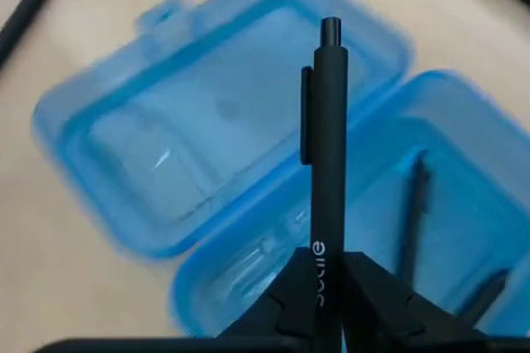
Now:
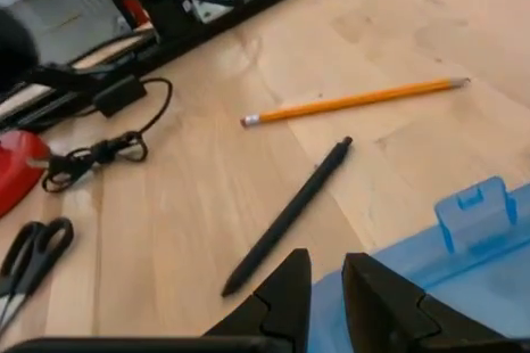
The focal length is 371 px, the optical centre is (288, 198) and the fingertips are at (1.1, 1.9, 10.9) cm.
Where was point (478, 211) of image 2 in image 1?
[169, 24]
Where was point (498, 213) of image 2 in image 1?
[186, 30]
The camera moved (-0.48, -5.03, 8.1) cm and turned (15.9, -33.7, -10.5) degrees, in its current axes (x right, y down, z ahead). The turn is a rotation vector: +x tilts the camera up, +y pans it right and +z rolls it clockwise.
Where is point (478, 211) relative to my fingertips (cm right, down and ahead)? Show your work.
In image 1: (169, 24)
Lens distortion: small
With the camera's turn undone = (169, 24) rotated by (-15.9, 33.7, 10.5) degrees = (417, 141)
Shift in y = 141 - 211 = -70 px
Pixels from centre = 141 - 198 = -57 px
Depth = (focal length · move down - pixels from centre · move ahead) / shift = (371 · (-5.03) - (-57) · 8.1) / (-70) = (-1866.13 - (-461.7)) / (-70) = -1404.43 / (-70) = 20.1 cm
Right of the camera = (x - centre x) · depth / focal length = (478 - 288) · 20.1 / 371 = 10.3 cm
Down from the camera = (y - centre y) · depth / focal length = (211 - 198) · 20.1 / 371 = 0.7 cm
Offset = (right, down, depth) - fingertips = (10.3, 0.7, 20.1) - (1.1, 1.9, 10.9) = (9.2, -1.2, 9.2) cm
Would closing now pinch that exact spot? no
